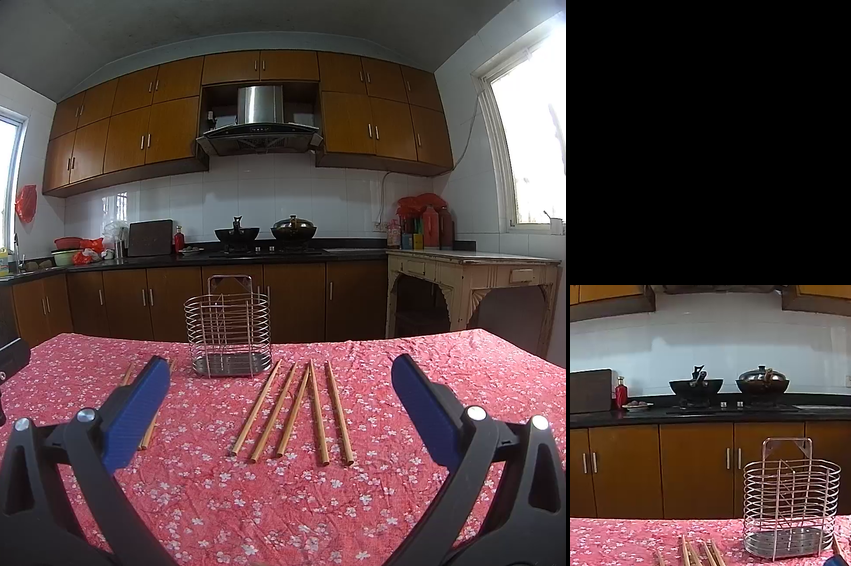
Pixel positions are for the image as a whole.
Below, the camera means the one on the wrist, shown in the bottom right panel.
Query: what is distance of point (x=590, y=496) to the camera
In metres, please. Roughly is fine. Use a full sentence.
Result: The distance between the lens and point (x=590, y=496) is 1.59 m.
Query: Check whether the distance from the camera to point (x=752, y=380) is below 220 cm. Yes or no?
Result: Yes
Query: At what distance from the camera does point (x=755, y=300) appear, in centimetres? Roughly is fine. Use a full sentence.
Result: Point (x=755, y=300) lies at roughly 209 cm from the camera.
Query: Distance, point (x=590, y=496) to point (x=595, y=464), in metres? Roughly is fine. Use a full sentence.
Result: The distance from point (x=590, y=496) to point (x=595, y=464) is 0.19 m.
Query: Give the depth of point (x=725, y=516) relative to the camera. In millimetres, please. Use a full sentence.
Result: The z-distance from the camera to point (x=725, y=516) is 1629 mm.
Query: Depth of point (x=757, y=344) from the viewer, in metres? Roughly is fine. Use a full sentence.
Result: In camera coordinates, point (x=757, y=344) has a depth of 2.11 m.
